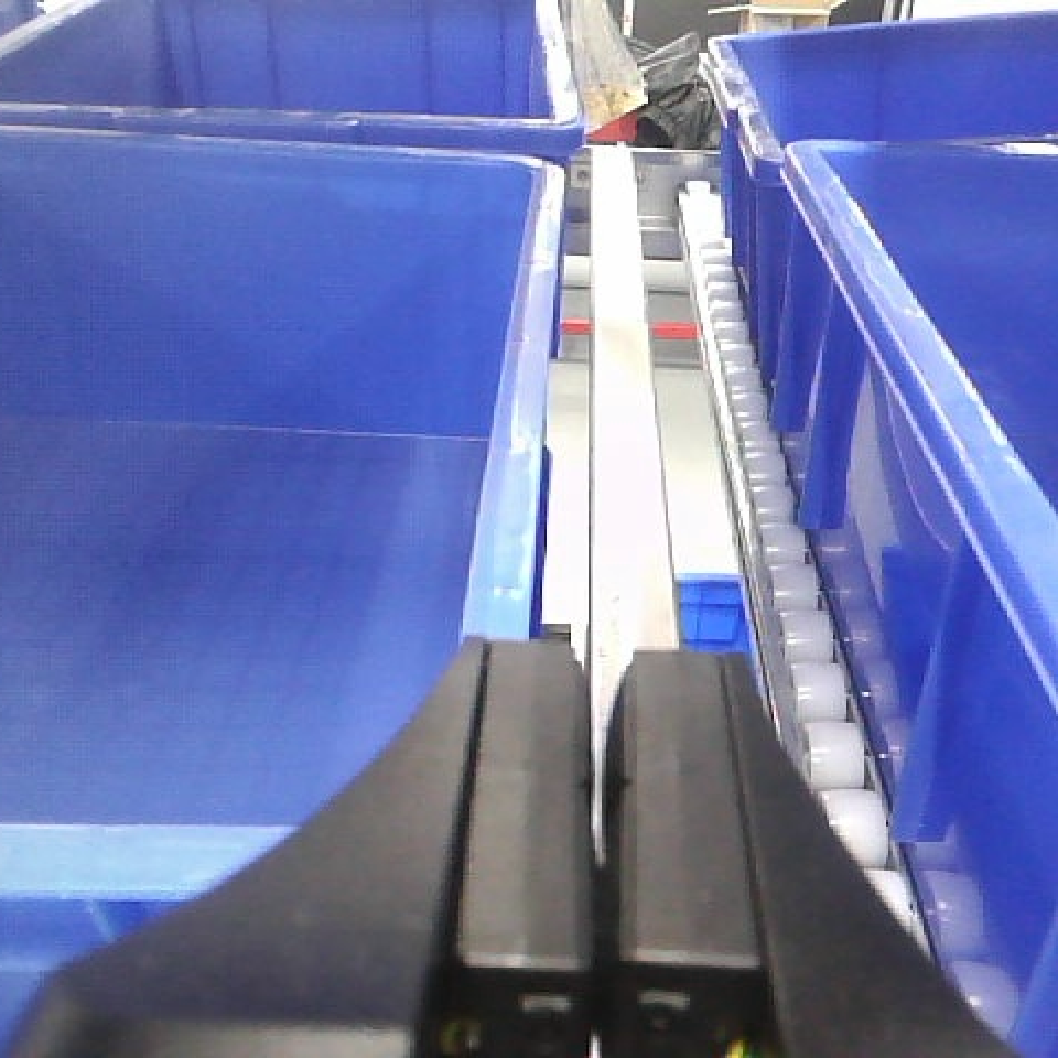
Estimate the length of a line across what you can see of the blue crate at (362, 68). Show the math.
Real size ≈ 33.6 cm
Opposite edges: (0, 45), (572, 82)
Size in the image = √((572 - 0)² + (82 - 45)²) = 573 px
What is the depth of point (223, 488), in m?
0.55
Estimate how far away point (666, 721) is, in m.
0.10
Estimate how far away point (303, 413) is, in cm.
58.2
